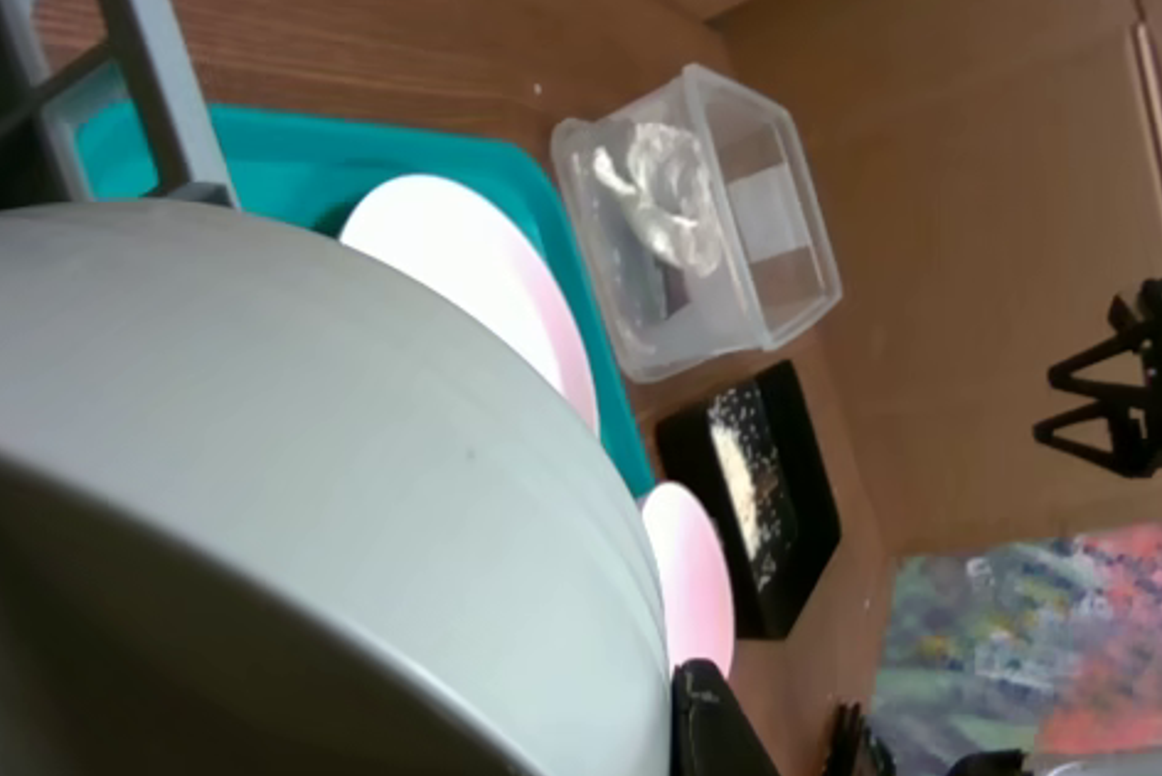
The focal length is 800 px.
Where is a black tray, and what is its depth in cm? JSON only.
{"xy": [754, 410], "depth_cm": 77.0}
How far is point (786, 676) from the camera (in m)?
0.681
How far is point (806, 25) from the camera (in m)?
1.026
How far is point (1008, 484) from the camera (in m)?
1.090
